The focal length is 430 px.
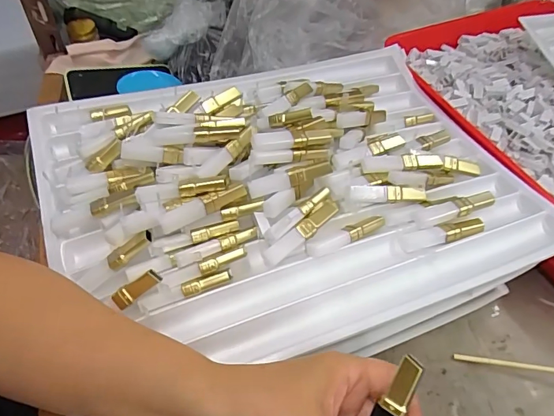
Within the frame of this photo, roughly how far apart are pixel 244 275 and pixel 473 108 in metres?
0.337

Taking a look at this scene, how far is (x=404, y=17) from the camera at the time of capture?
63.4 centimetres

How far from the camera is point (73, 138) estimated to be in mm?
402

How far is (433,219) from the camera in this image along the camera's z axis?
377 mm

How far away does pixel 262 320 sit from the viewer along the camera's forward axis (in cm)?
32.5

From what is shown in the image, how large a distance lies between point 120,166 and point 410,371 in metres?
0.286

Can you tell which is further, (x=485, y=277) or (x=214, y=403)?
(x=485, y=277)

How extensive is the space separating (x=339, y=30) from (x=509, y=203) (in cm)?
33.3

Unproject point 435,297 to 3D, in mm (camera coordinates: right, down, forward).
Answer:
(122, 69, 340)

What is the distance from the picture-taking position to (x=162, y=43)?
60.0 centimetres

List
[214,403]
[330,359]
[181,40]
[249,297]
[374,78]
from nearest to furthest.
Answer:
[214,403] < [330,359] < [249,297] < [374,78] < [181,40]

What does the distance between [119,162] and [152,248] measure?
0.314 feet

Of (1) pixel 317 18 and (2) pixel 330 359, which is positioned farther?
(1) pixel 317 18

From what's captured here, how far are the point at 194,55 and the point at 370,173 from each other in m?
0.334

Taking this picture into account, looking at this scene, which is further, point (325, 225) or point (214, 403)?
point (325, 225)

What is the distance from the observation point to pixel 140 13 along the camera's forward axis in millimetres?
713

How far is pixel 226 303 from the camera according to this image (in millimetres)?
331

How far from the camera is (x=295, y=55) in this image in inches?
23.30

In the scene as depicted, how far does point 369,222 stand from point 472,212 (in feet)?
0.303

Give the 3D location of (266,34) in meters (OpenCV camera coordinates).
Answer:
(-0.014, -0.234, 0.582)

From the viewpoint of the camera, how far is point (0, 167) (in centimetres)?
80.8

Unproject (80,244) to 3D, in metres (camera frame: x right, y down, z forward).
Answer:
(-0.169, 0.031, 0.358)

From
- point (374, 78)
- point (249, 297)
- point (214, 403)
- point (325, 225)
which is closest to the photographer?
point (214, 403)
